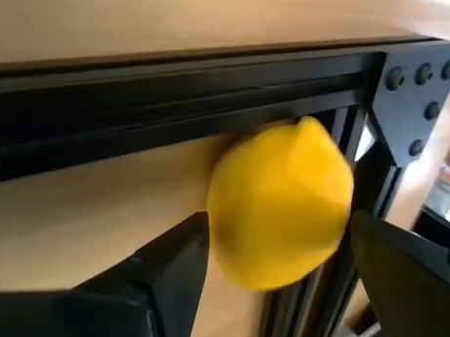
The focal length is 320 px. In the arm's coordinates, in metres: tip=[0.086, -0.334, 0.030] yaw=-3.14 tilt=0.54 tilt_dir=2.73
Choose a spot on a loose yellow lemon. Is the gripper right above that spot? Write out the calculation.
Loose yellow lemon: at (278, 209)
Going straight down, the gripper lands at: (281, 228)
Offset right in the picture ≈ -0.003 m
Offset up in the picture ≈ 0.011 m
Picture right, in the arm's axes = (cos(yaw), sin(yaw)) = (cos(-3.14), sin(-3.14)) = (-1.000, -0.002)
Picture up, in the arm's axes = (-sin(yaw), cos(yaw)) = (0.002, -1.000)
Move = offset right * picture right + offset up * picture up = -0.003 * (-1.000, -0.002) + 0.011 * (0.002, -1.000) = (0.003, -0.011) m
Goal = tip + move = (0.086, -0.334) + (0.003, -0.011) = (0.089, -0.345) m
Length of the move = sqrt(0.003^2 + (-0.011)^2) = 0.011 m
Lined up (within 0.02 m)? 0.011 < 0.02, so yes
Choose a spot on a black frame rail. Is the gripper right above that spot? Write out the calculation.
Black frame rail: at (134, 87)
Going straight down, the gripper lands at: (281, 228)
Offset right in the picture ≈ -0.037 m
Offset up in the picture ≈ 0.050 m
Picture right, in the arm's axes = (cos(yaw), sin(yaw)) = (cos(-3.14), sin(-3.14)) = (-1.000, -0.002)
Picture up, in the arm's axes = (-sin(yaw), cos(yaw)) = (0.002, -1.000)
Move = offset right * picture right + offset up * picture up = -0.037 * (-1.000, -0.002) + 0.050 * (0.002, -1.000) = (0.037, -0.050) m
Goal = tip + move = (0.086, -0.334) + (0.037, -0.050) = (0.123, -0.384) m
Length of the move = sqrt(0.037^2 + (-0.050)^2) = 0.062 m
Lined up (within 0.02 m)? 0.062 >= 0.02, so no
